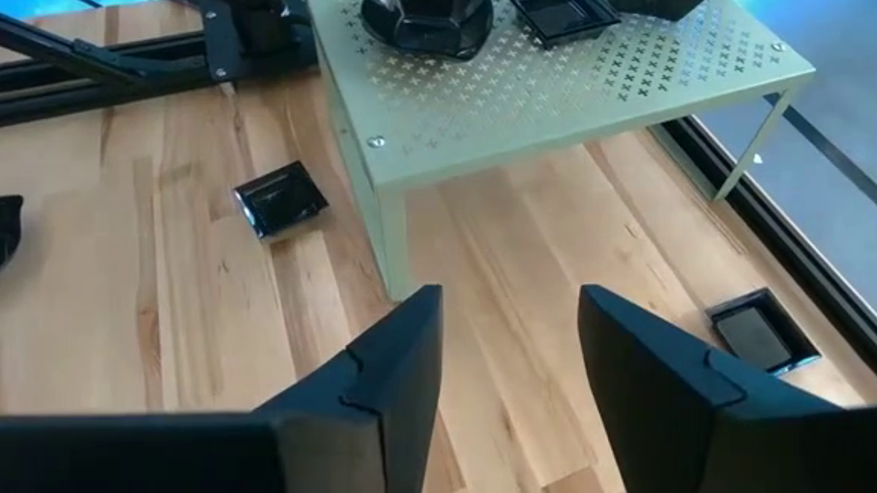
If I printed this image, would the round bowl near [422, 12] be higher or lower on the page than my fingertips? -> Higher
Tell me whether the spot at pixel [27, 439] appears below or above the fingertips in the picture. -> Below
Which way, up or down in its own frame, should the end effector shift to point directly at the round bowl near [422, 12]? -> Up
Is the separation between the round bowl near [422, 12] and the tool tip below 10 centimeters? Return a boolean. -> False
